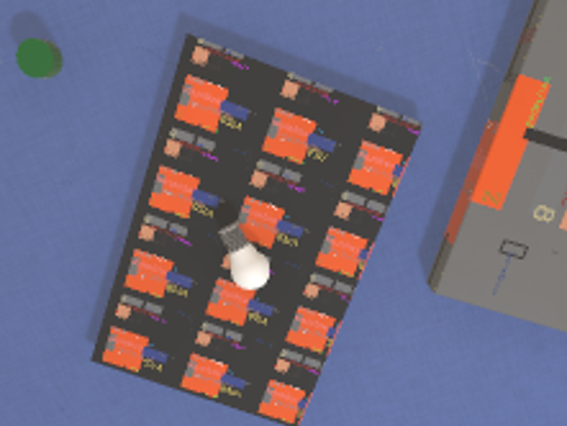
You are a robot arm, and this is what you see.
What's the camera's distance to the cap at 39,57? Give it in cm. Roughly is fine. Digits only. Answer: 41
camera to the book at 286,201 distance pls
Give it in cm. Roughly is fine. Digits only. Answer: 42
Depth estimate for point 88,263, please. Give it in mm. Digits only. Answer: 444
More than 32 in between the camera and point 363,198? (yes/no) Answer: No.
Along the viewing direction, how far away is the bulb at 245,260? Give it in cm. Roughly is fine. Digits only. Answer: 41
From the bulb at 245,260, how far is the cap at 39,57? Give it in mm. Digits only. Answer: 161
